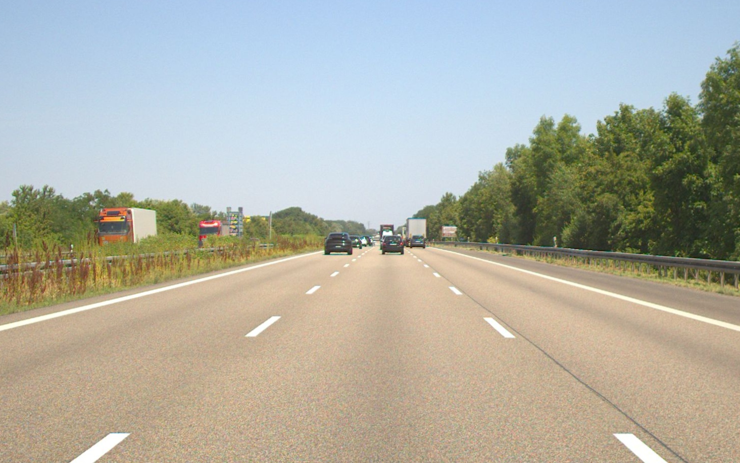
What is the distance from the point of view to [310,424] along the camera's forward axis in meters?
13.9

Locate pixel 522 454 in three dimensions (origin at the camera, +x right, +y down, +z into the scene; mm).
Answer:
(1072, 1561, 12175)

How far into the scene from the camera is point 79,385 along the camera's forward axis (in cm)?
1731

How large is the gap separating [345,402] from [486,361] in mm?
5146

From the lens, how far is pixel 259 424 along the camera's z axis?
13985mm

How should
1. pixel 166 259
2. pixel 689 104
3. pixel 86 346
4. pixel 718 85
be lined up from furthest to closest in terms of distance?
pixel 689 104, pixel 718 85, pixel 166 259, pixel 86 346

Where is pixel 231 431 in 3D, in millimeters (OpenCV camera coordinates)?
(-1074, 1544, 13467)

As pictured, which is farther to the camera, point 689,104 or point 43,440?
point 689,104

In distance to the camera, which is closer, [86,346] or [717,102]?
[86,346]

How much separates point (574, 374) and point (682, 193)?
189 ft

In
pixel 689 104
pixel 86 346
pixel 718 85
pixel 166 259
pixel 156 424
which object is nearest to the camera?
pixel 156 424

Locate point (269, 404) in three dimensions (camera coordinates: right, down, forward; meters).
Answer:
(-0.90, 1.53, 15.50)

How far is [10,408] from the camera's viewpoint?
1516 cm

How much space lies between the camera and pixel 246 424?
1399 centimetres

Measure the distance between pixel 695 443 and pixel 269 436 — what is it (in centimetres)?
319

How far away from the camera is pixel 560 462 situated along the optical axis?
11.8 metres

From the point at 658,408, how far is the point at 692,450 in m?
3.03

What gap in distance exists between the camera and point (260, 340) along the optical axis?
2471cm

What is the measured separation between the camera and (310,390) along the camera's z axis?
16874 mm

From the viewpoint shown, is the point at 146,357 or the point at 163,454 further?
the point at 146,357

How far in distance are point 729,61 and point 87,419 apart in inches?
1776

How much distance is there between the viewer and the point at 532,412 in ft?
49.2

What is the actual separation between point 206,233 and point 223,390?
5925cm
